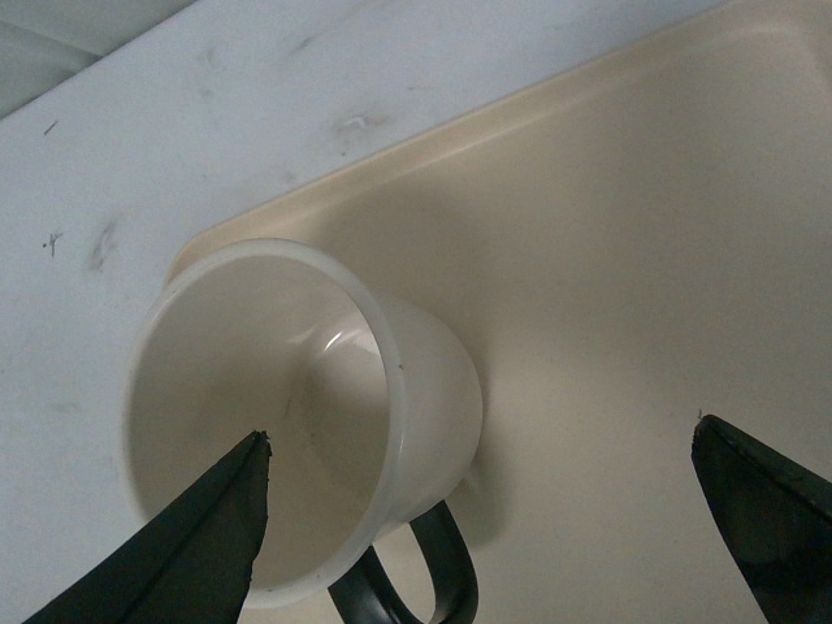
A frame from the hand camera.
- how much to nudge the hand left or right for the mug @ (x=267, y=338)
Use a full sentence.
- With respect to the gripper tips, the lateral displacement of the mug @ (x=267, y=338) is 6.8 cm to the left.
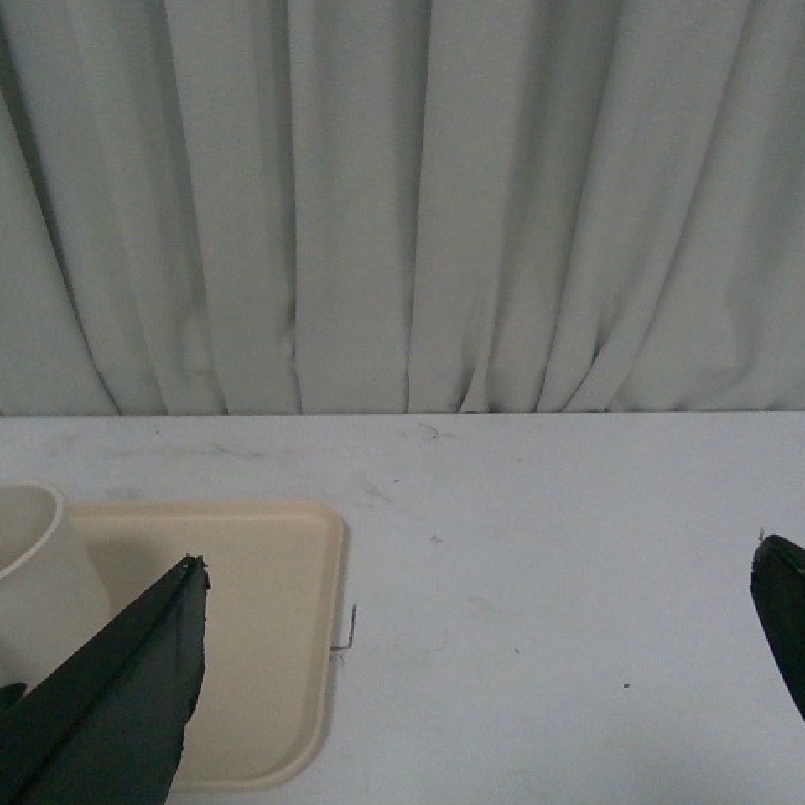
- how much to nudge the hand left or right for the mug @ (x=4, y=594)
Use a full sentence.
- With respect to the gripper tips, the lateral displacement of the mug @ (x=4, y=594) is 19.4 cm to the left.
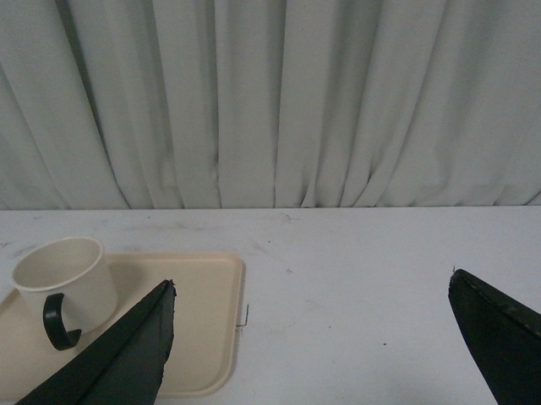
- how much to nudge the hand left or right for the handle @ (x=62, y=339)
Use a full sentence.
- With respect to the gripper tips, the lateral displacement of the handle @ (x=62, y=339) is 21.6 cm to the left.
